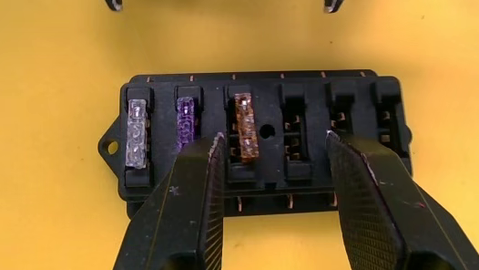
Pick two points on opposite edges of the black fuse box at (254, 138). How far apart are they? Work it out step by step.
True span ≈ 5.1 cm
Opposite edges: (253, 72), (256, 213)
Apparent span = √((256 − 253)² + (213 − 72)²) = 141 px
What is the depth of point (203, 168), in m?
0.074
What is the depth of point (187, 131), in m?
0.106
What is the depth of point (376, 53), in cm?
14.3
